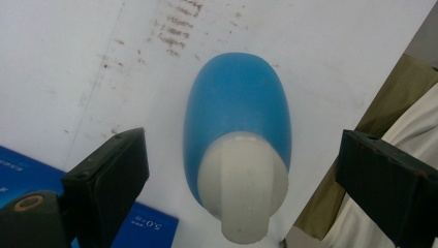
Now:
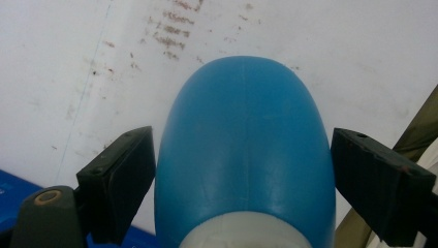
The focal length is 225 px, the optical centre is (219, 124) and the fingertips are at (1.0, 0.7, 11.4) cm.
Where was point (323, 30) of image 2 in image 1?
[298, 36]
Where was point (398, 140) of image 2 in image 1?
[356, 126]
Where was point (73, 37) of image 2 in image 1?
[88, 35]
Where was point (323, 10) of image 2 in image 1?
[298, 20]
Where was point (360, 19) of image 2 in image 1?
[326, 28]
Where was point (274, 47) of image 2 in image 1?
[258, 48]
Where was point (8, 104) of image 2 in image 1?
[26, 93]
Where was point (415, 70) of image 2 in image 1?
[369, 70]
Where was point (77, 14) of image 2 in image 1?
[92, 15]
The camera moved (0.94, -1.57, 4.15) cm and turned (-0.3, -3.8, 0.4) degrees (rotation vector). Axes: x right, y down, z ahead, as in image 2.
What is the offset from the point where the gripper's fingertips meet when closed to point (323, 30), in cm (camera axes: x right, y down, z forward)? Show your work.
Same point in image 1: (298, 36)
Lens distortion: small
Corrected for the turn = (298, 36) rotated by (0.3, 3.8, -0.4) degrees = (315, 32)
Shift in x = 315 - 323 = -8 px, too small to triangulate
Depth ≈ 19.8 cm
Right of the camera ≈ 9.3 cm
Down from the camera ≈ -8.4 cm
From the fingertips = (right, down, depth) - fingertips = (9.3, -8.4, 19.8) - (1.0, 0.7, 11.4) = (8.3, -9.1, 8.4) cm
Would closing now pinch that exact spot? no
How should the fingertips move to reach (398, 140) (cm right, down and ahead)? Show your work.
Same point in image 1: (356, 126)
Lens distortion: small
Corrected for the turn = (356, 126) rotated by (0.3, 3.8, -0.4) degrees = (377, 124)
Shift in x = 377 - 398 = -21 px
Pixels from centre = 377 - 219 = 158 px
Depth = (focal length × move right - pixels from centre × move ahead) / shift = (225 × 0.94 - 158 × 4.15) / (-21) = (211.5 - 655.7) / (-21) = -444.2 / (-21) = 21.2 cm
Right of the camera ≈ 17.1 cm
Down from the camera ≈ 1.4 cm
From the fingertips = (right, down, depth) - fingertips = (17.1, 1.4, 21.2) - (1.0, 0.7, 11.4) = (16.1, 0.7, 9.8) cm
Would closing now pinch that exact spot? no
